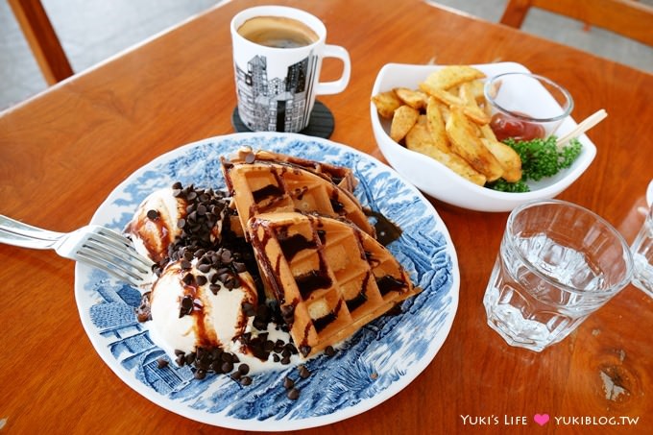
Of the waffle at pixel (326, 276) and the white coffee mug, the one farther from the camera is the white coffee mug.
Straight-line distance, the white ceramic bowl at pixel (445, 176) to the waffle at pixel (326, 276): 0.130 m.
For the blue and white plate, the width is 0.239 m.
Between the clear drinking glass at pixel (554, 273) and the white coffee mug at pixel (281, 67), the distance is 0.261 m.
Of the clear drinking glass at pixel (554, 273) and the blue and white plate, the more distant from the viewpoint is the clear drinking glass.
